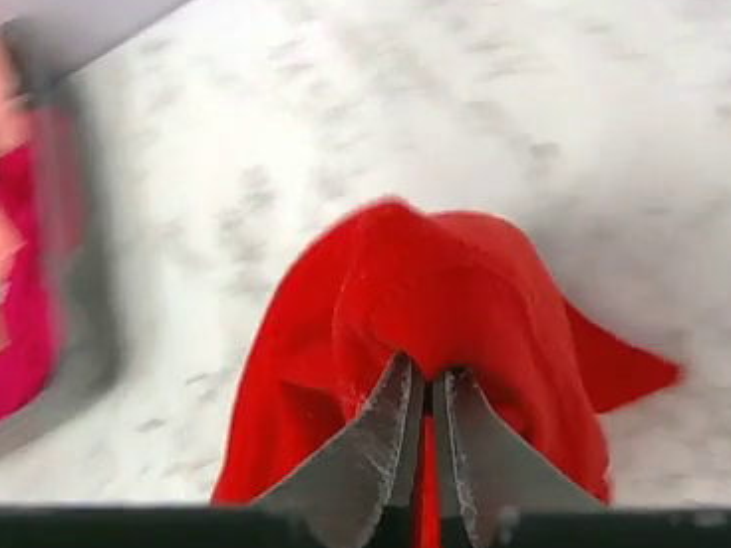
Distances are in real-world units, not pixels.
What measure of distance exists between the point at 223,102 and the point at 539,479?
0.704 meters

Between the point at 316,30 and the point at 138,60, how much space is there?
234 millimetres

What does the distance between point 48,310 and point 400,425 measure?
69.2 cm

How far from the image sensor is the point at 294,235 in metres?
0.661

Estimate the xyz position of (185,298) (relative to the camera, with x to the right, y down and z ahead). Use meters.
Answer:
(-0.160, 0.022, 0.716)

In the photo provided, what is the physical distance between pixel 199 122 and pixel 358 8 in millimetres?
192

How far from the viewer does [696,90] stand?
1.630 feet

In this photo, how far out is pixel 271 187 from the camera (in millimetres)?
689

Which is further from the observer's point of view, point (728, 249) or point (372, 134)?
point (372, 134)

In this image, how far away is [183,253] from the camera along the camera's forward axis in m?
0.730

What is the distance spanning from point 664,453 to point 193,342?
1.348ft

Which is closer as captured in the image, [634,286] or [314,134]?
[634,286]

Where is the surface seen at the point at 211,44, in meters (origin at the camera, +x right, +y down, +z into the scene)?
(-0.150, -0.226, 0.774)

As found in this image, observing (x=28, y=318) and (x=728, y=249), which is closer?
(x=728, y=249)

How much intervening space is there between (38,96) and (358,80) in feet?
1.152

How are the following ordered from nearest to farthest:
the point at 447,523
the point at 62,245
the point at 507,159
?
the point at 447,523 < the point at 507,159 < the point at 62,245

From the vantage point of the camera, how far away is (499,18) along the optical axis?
596 mm

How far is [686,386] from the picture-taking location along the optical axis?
1.514 ft

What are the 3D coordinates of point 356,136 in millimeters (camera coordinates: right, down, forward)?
(-6, -115, 649)

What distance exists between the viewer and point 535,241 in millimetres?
538

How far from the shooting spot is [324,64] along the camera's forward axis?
2.248ft

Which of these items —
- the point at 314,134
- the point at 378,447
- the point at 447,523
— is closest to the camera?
the point at 447,523

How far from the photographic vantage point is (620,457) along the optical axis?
474 millimetres
